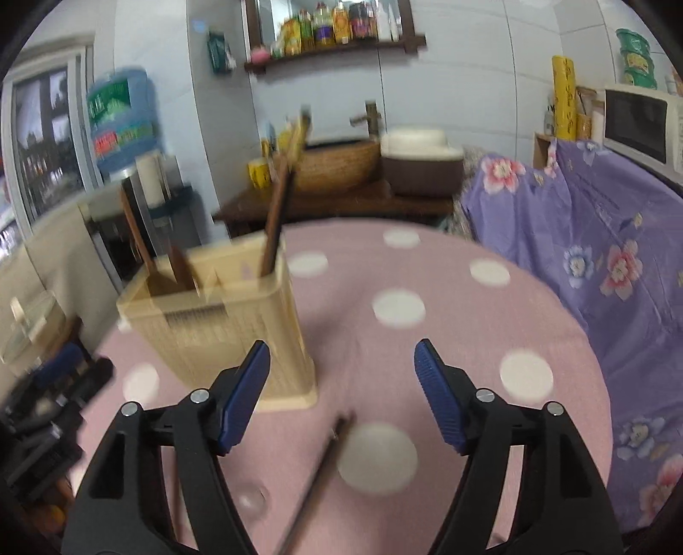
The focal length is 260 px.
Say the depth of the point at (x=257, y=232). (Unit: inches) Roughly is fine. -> Roughly 35 in.
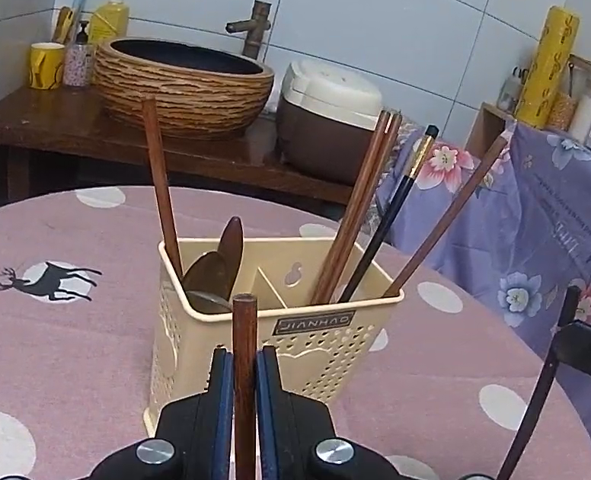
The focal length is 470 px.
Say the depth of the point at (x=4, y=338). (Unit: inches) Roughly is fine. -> Roughly 13 in.
